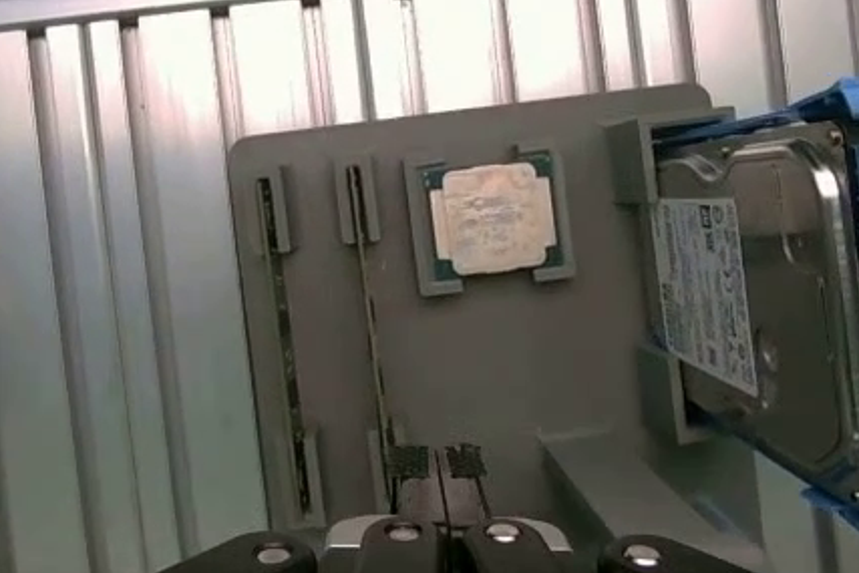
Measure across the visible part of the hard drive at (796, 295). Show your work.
True size ~ 10.0 cm
Edges: (776, 126), (819, 488)
Size in the image = sqrt((819 - 776)**2 + (488 - 126)**2) = 365 px
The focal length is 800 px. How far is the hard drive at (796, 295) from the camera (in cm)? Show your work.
Depth = focal length * true size / size in the image = 800 * 10.0 / 365 = 21.9 cm
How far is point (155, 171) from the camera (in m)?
0.34
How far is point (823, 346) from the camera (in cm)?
20.3
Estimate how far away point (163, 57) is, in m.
0.34
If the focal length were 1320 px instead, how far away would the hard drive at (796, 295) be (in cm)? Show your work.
Depth = focal length * true size / size in the image = 1320 * 10.0 / 365 = 36.2 cm
